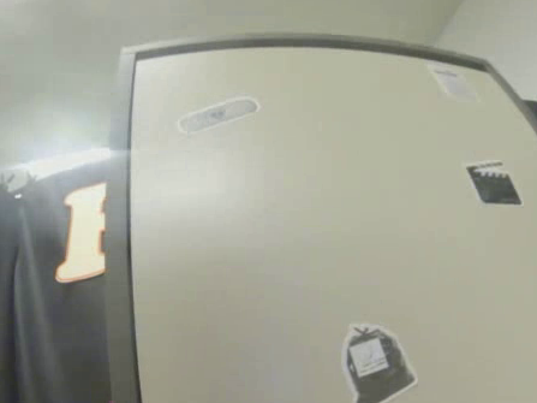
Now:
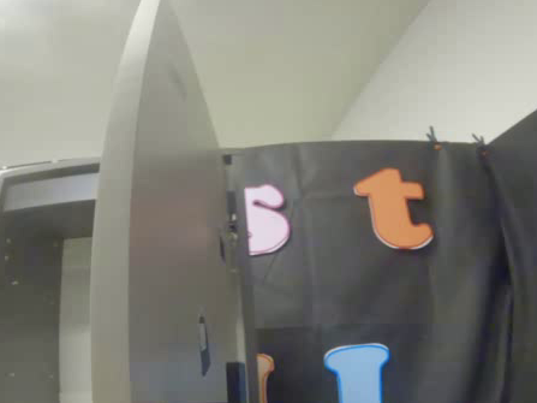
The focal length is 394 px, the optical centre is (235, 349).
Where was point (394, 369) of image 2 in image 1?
out of view
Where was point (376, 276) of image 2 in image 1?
hidden
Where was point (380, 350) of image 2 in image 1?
out of view
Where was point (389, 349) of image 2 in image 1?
out of view
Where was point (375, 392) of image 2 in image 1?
out of view
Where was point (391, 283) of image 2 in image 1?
out of view
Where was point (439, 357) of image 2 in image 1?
out of view
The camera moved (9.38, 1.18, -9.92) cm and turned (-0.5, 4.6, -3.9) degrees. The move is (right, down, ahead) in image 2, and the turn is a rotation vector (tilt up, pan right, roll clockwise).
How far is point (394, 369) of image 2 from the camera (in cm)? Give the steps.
Match in image 1: out of view, so can't triangulate
Depth ≈ 86.3 cm
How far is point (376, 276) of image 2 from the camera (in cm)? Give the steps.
Match in image 1: hidden, so can't triangulate
Depth ≈ 89.4 cm
